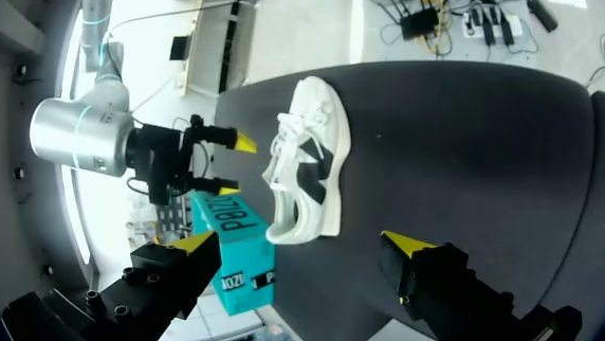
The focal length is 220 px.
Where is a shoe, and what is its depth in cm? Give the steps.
Pixel: (312, 143)
Edge pixels: (295, 243), (317, 77)
Apparent size = √((317 - 295)² + (243 - 77)²) = 167 px
Real size ≈ 27.9 cm
Depth = focal length · real size / apparent size = 220 · 27.9 / 167 = 36.8 cm
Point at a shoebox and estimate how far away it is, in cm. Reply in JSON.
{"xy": [243, 279], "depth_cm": 52.1}
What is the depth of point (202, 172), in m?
3.157
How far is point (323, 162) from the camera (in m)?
0.346
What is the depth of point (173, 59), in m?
2.400
